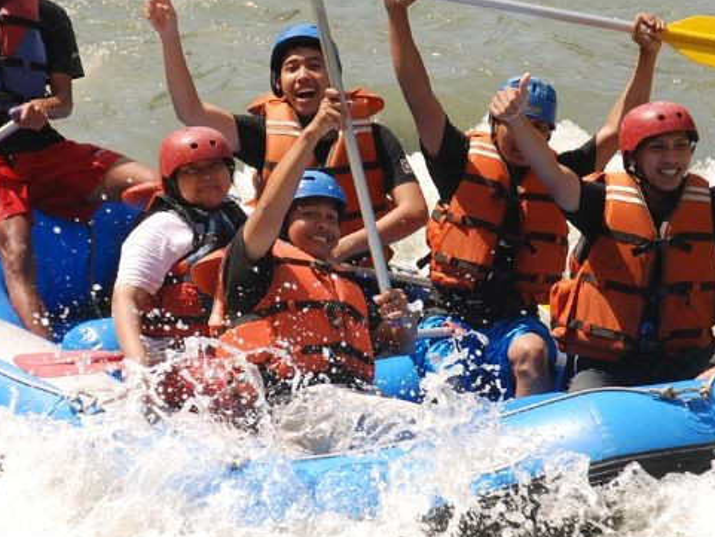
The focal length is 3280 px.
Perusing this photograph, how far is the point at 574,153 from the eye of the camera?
11265 mm

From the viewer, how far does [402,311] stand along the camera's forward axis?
34.4ft

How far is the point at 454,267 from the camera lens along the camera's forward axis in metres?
10.8

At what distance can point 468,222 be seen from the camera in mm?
10683

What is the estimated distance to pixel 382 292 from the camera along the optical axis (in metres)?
10.4

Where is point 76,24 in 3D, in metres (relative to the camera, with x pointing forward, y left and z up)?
(21.57, 1.85, 1.60)

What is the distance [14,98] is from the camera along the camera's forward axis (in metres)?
12.3

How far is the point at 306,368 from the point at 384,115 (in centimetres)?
986

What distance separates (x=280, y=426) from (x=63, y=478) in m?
0.68

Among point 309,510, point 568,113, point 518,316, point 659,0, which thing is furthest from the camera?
point 659,0

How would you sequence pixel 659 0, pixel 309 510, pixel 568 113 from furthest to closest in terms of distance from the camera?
pixel 659 0 > pixel 568 113 > pixel 309 510

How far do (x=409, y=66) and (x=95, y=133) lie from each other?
826cm

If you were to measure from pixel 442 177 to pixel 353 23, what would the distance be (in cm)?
1125

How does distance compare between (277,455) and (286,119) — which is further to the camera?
(286,119)

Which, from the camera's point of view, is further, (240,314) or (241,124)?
(241,124)

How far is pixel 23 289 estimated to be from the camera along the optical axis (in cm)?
1159

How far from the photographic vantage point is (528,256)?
35.4 ft

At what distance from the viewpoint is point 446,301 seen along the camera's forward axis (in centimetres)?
1090

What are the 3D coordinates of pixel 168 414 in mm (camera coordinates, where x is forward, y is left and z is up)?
(9689, 558, -431)

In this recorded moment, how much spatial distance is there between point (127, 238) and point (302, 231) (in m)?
1.43

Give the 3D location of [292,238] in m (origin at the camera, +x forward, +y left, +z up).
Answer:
(9.88, 0.20, 0.09)

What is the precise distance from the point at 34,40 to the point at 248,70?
804 cm

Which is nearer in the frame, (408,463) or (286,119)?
(408,463)
